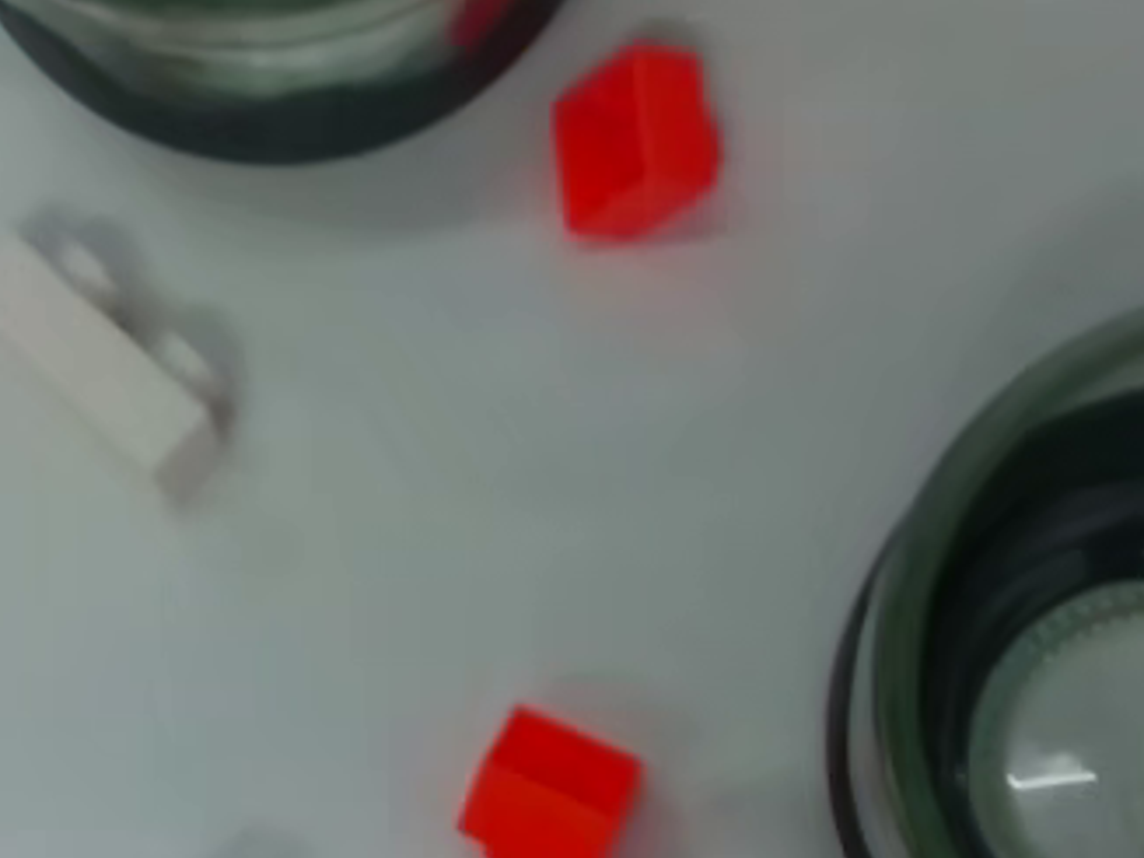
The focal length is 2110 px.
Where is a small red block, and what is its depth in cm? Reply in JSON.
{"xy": [551, 800], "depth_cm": 22.8}
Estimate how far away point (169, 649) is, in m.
0.243
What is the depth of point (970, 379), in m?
0.244
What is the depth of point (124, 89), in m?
0.229
